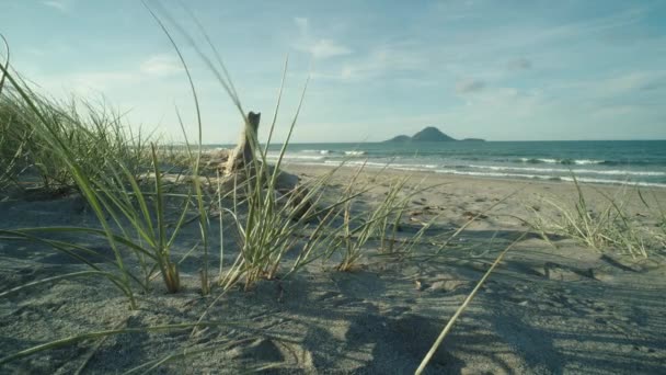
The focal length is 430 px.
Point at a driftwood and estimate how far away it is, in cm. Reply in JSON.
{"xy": [252, 166], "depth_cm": 374.9}
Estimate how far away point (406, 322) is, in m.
2.177
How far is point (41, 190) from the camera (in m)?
2.838
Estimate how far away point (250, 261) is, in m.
2.213
